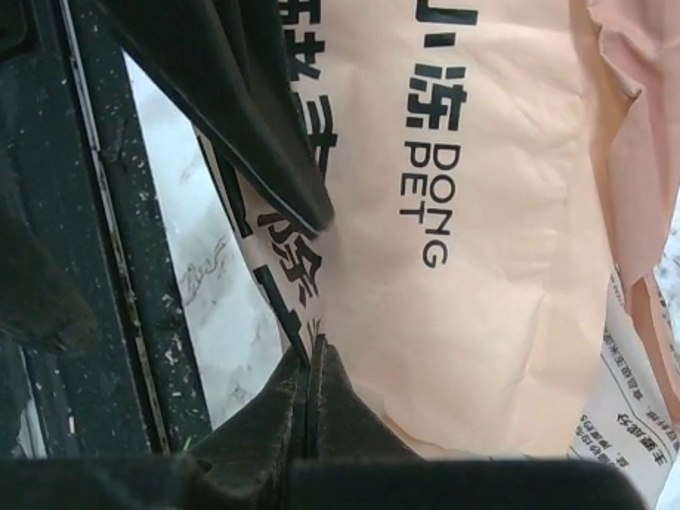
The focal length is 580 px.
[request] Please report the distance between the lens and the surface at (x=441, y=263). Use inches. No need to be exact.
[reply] 6 inches
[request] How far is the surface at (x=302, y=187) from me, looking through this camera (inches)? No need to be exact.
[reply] 4 inches
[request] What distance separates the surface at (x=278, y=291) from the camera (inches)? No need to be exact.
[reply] 5 inches
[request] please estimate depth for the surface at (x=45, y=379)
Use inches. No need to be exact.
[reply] 13 inches
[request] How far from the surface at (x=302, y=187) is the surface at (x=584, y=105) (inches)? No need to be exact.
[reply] 3 inches
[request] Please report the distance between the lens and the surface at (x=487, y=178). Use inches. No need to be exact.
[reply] 6 inches
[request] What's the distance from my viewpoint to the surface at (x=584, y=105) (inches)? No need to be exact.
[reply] 5 inches
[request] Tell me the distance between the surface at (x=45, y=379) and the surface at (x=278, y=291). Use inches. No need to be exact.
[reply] 10 inches
